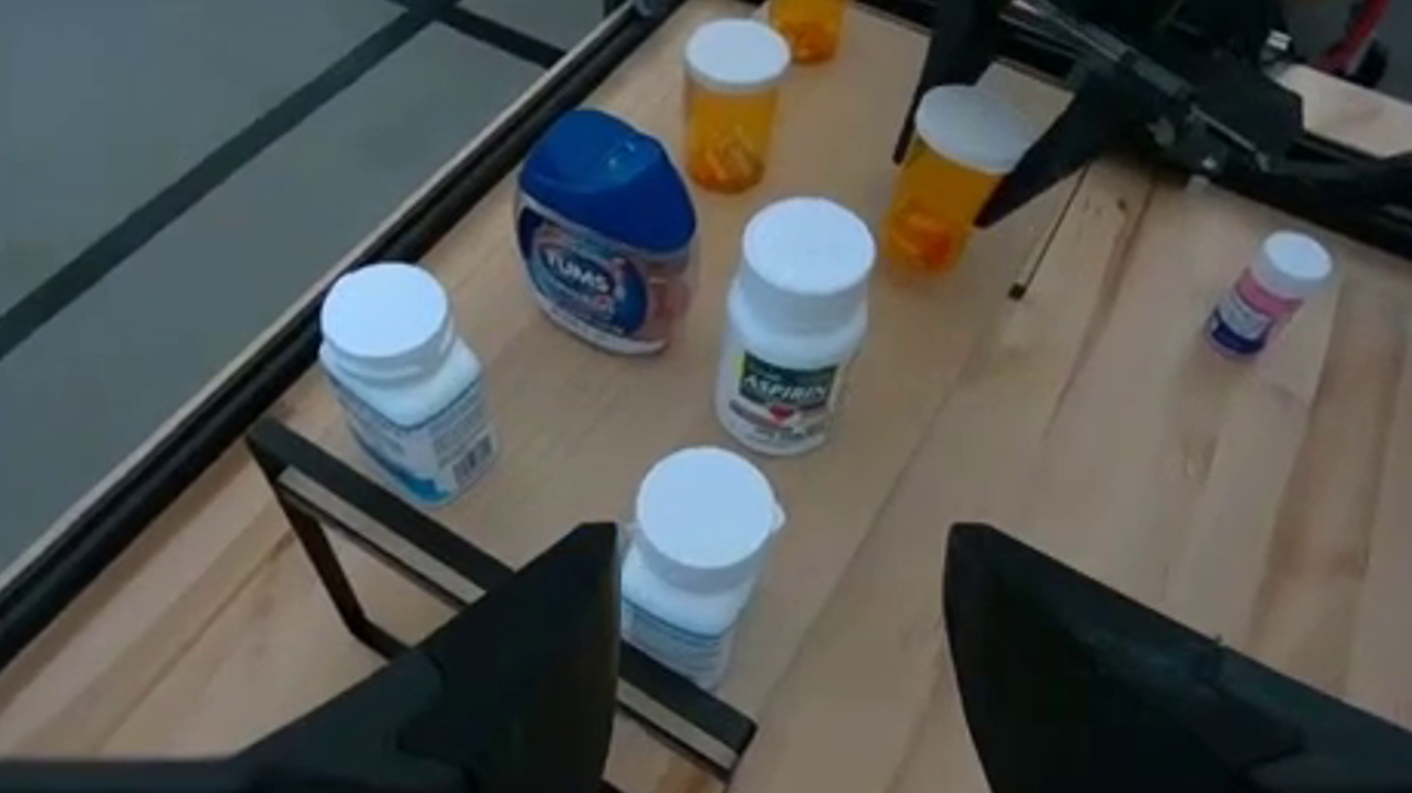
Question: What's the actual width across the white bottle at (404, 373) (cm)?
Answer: ~4 cm

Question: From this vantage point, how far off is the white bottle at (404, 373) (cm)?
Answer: ~31 cm

